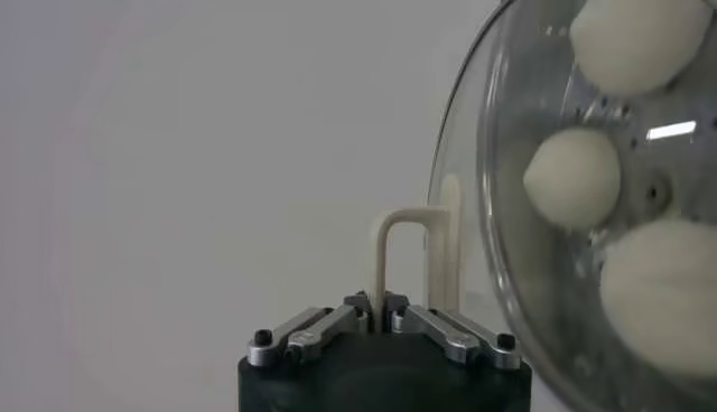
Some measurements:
Operator: The point at 383,87 — depth in centimeters?
Robot: 50.2 centimeters
Operator: The point at 112,329 — depth in centimeters?
Robot: 47.8 centimeters
Operator: The point at 208,209 — depth in centimeters?
Robot: 48.6 centimeters
